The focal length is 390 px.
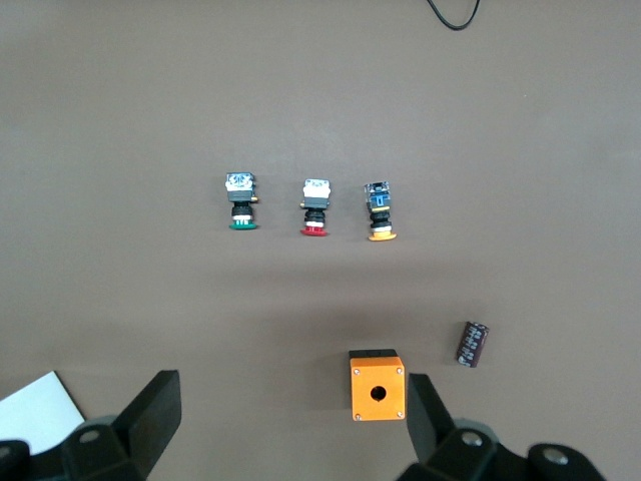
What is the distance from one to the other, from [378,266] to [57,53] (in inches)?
21.60

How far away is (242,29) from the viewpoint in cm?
54.0

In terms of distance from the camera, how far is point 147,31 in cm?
54.0

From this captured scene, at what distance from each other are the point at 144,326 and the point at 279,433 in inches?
10.46

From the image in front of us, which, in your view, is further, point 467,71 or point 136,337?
point 136,337

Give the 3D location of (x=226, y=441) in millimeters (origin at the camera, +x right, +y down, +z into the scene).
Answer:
(-151, 312, 602)

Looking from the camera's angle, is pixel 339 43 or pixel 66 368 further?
pixel 66 368

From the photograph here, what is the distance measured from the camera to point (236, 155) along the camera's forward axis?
558 mm

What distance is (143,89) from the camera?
21.60 inches

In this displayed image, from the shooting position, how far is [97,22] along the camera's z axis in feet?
1.769

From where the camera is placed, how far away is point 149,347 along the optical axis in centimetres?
58.7

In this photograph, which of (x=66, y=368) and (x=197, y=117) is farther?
(x=66, y=368)

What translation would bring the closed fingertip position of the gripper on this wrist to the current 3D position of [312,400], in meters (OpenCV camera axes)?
(-0.005, 0.184, 0.431)

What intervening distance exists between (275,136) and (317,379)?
367mm

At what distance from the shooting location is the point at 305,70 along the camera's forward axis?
54.6 centimetres

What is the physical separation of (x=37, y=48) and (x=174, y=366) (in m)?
0.498

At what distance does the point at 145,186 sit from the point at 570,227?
24.66 inches

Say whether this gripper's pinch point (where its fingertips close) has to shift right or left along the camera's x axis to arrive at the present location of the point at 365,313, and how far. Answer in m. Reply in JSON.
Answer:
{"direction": "right", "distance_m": 0.074}

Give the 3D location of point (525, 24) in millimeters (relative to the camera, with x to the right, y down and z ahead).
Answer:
(284, -305, 539)

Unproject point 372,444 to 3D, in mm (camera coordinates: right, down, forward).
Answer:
(77, 316, 602)

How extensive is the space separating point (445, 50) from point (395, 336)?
41.9cm

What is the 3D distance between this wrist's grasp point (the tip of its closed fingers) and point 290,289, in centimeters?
41.6

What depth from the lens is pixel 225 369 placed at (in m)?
0.591

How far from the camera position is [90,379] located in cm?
59.3

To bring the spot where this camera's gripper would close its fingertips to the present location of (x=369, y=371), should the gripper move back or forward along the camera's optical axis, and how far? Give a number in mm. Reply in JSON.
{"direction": "forward", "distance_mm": 363}
